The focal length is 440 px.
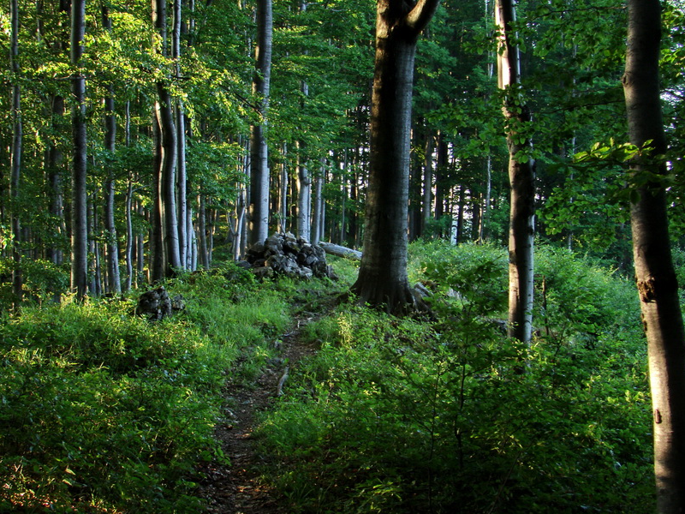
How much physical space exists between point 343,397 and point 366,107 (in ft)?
102

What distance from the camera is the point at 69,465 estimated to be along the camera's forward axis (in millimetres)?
2960

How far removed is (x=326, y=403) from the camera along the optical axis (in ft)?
14.8

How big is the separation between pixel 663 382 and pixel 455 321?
1.24 meters

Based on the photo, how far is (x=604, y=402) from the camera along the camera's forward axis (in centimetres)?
386

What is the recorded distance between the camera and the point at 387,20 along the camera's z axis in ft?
27.0

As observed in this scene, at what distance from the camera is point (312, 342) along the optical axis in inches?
302

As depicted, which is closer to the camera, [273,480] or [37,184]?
[273,480]

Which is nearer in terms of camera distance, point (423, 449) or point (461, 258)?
point (423, 449)

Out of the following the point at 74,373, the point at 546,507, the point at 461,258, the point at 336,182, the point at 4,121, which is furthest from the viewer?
the point at 336,182

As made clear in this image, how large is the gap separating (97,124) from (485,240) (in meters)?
18.2

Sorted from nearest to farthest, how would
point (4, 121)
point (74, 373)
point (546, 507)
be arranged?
1. point (546, 507)
2. point (74, 373)
3. point (4, 121)

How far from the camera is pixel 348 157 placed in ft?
107

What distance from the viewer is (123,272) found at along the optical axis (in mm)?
33456

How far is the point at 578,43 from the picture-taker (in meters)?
4.22

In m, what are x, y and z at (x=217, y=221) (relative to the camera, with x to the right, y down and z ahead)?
(-10.64, -3.02, 37.13)

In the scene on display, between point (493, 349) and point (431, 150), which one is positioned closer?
point (493, 349)

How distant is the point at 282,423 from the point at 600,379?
3336mm

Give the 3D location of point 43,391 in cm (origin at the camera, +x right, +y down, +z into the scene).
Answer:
(-236, 106, 346)

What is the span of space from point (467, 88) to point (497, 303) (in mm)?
28943

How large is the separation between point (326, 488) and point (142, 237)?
28426 millimetres

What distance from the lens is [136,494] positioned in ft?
9.48

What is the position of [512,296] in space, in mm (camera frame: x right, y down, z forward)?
(2003, 468, 5105)
